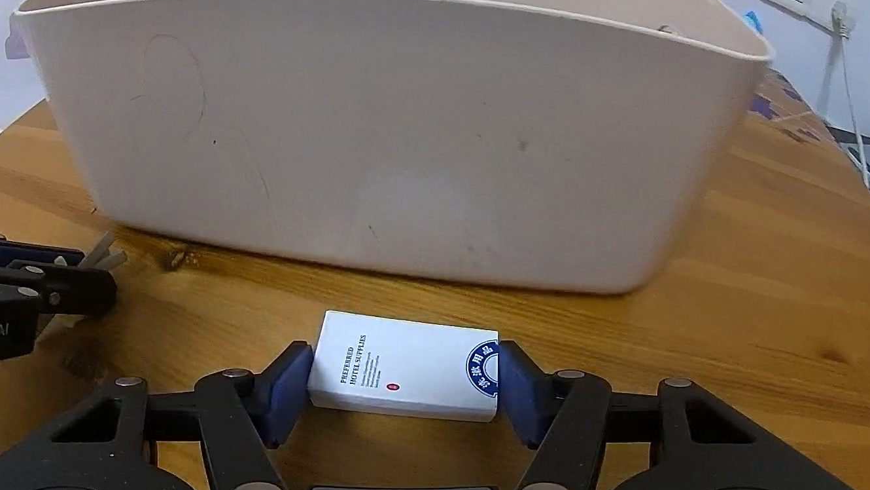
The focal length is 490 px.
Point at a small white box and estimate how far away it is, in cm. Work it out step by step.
Position in the image: (394, 367)
Edges: (400, 414), (410, 321)
Apparent size = sqrt((410 - 400)^2 + (414 - 321)^2) = 94 px
Physical size ≈ 2.7 cm
Depth = focal length * physical size / apparent size = 490 * 2.7 / 94 = 14.1 cm
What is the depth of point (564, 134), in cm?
12.7
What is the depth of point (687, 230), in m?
0.227
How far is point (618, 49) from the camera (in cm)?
10.6
